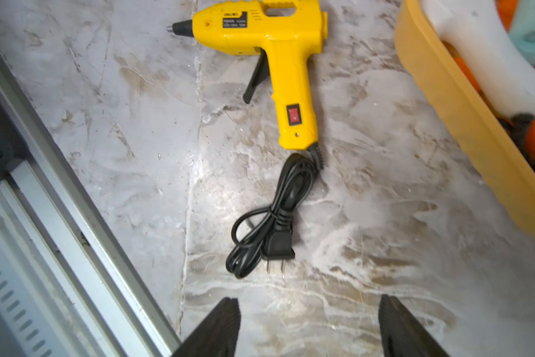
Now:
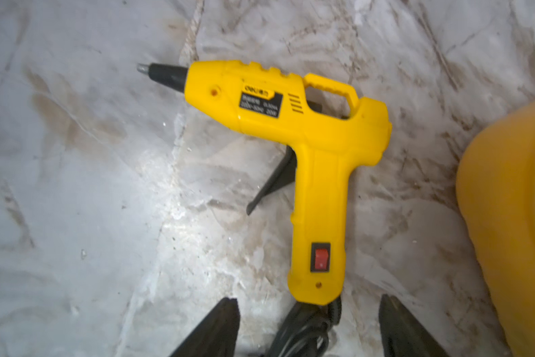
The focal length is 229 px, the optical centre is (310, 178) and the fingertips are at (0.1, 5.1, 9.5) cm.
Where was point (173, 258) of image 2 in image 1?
[208, 149]
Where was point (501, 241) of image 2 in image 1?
[420, 65]
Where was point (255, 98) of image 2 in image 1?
[231, 19]
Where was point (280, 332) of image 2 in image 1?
[281, 178]
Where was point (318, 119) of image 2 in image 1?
[272, 20]
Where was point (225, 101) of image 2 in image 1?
[214, 27]
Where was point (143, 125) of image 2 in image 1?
[177, 69]
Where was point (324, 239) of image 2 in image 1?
[294, 101]
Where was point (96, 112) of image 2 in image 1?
[151, 69]
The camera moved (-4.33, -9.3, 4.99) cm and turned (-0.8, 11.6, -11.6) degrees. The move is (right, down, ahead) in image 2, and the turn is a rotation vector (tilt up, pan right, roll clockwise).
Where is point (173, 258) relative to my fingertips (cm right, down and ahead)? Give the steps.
Match in image 1: (208, 149)
Lens distortion: small
Without the rotation = (208, 149) rotated by (0.8, -11.6, 11.6) degrees = (156, 115)
Disparity in y = 115 - 258 = -143 px
Pixels from centre = 115 - 178 = -63 px
Depth = (focal length × move down - pixels from centre × move ahead) / disparity = (229 × (-9.3) - (-63) × 4.99) / (-143) = (-2129.7 - (-314.37)) / (-143) = -1815.33 / (-143) = 12.7 cm
Right of the camera ≈ -7.6 cm
Down from the camera ≈ 4.1 cm
From the fingertips = (right, down, depth) - fingertips = (-7.6, 4.1, 12.7) - (0.1, 5.1, 9.5) = (-7.7, -1.0, 3.2) cm
Between the fingers? no
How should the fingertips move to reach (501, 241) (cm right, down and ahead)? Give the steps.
Match in image 1: (420, 65)
Lens distortion: small, but non-square pixels can throw off triangulation
Estimated depth ≈ 12.0 cm
Right of the camera ≈ 10.0 cm
Down from the camera ≈ 3.1 cm
From the fingertips = (right, down, depth) - fingertips = (10.0, 3.1, 12.0) - (0.1, 5.1, 9.5) = (9.9, -2.0, 2.5) cm
Between the fingers? no
